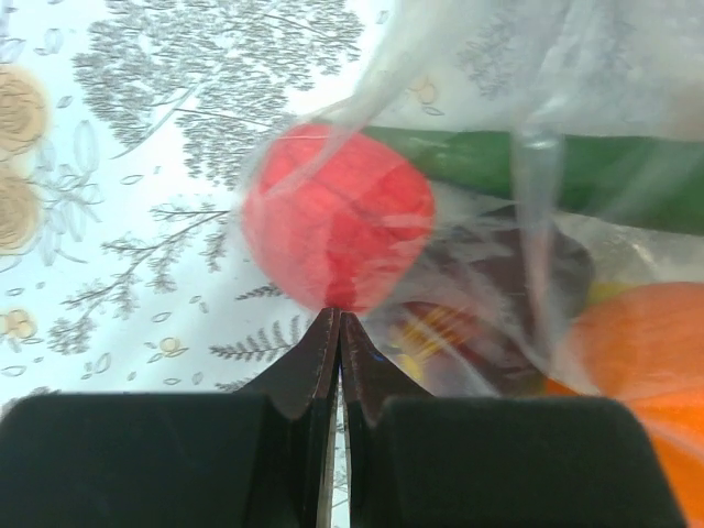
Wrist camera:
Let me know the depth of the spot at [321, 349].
Close to 4.1 inches.
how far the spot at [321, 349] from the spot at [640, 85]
Around 7.9 inches.
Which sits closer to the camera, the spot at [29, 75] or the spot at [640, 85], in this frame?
The nearer one is the spot at [29, 75].
